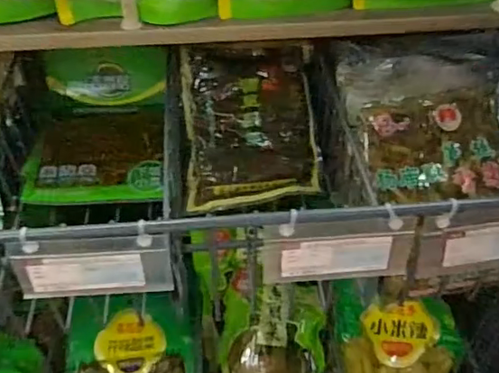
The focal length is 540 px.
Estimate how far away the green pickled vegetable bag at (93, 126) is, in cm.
55.9
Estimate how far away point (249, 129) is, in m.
0.523
